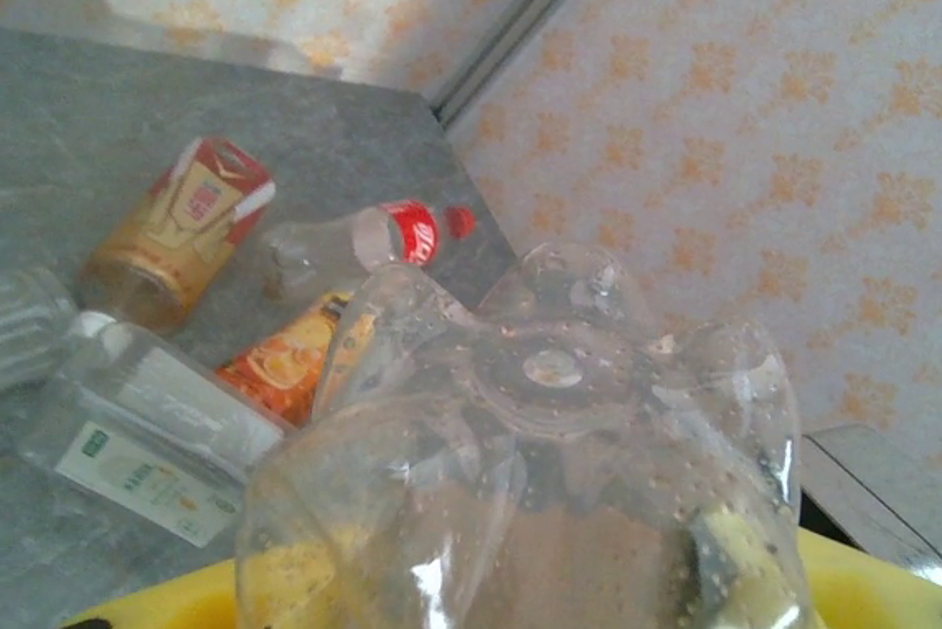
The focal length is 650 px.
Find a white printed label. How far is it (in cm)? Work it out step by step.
Pixel: (103, 459)
Endpoints: (72, 444), (226, 526)
Size in the image = sqrt((226 - 72)^2 + (526 - 444)^2) = 174 px
Real size: about 8.6 cm
Depth = focal length * real size / size in the image = 650 * 8.6 / 174 = 32.1 cm
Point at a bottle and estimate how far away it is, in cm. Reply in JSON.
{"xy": [312, 256], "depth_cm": 48.6}
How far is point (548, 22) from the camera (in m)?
0.75
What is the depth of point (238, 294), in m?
0.48
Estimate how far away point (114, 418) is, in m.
0.30
